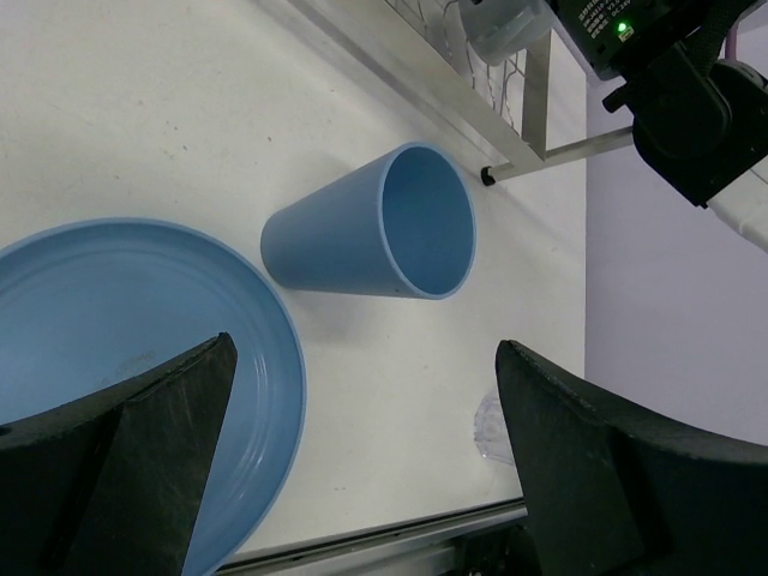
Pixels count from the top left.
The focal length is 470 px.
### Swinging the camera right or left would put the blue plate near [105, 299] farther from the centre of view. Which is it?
right

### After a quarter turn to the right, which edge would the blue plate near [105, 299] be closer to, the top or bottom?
top

